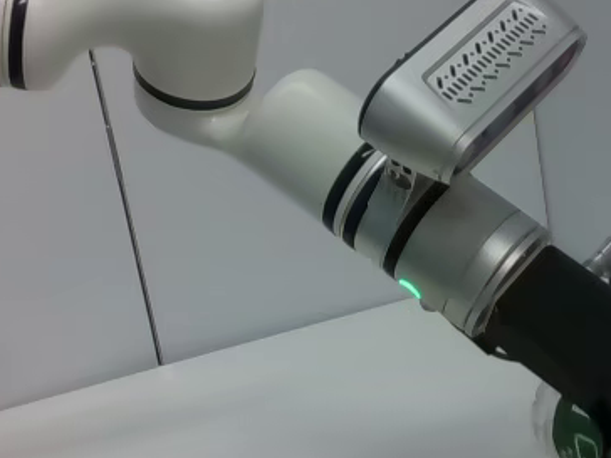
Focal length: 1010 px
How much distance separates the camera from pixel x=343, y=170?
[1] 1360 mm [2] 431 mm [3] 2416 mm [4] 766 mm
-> 2
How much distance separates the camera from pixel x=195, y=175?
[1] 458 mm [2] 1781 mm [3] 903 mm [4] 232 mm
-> 3
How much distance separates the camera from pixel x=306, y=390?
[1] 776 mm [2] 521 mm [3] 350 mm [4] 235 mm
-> 1
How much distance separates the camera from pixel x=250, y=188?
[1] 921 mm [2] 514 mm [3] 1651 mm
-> 1
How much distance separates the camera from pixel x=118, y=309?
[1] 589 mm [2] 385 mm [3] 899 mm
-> 3
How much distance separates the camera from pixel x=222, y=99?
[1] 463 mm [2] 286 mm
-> 1
